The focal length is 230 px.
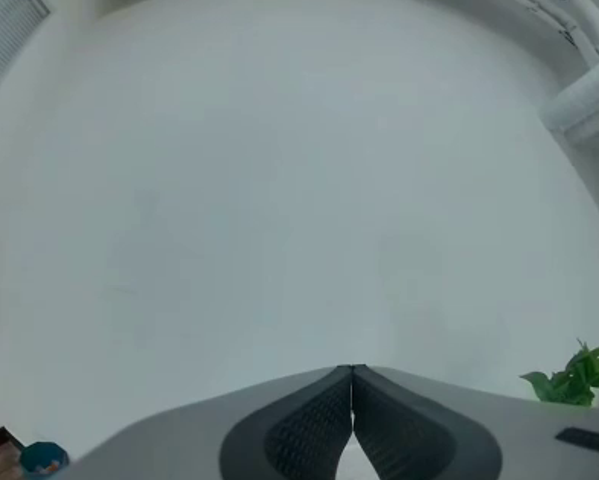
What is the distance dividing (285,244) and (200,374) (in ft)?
1.472

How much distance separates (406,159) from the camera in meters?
0.658

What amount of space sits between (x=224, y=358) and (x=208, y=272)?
24.6 cm

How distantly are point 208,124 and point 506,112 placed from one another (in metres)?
1.196

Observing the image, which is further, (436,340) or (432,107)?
(432,107)

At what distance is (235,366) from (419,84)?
45.07 inches

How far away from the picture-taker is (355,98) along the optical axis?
70.5cm

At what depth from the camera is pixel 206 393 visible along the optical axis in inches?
23.13

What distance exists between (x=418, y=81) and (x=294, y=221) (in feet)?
2.382

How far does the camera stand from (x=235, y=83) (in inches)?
29.30

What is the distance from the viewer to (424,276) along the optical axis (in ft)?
1.955

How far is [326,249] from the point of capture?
2.063 feet

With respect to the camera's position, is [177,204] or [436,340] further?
[177,204]

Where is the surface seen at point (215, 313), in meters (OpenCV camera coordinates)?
(-0.237, 0.199, 0.620)

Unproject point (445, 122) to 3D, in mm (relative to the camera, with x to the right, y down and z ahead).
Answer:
(509, -441, 675)

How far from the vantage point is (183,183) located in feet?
2.261

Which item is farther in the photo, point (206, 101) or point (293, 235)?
point (206, 101)

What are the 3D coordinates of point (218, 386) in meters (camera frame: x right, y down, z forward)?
(-0.246, 0.410, 0.588)

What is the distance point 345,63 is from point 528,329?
121.0 cm

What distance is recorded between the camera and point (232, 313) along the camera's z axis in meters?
0.617

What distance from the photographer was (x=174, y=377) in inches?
23.50
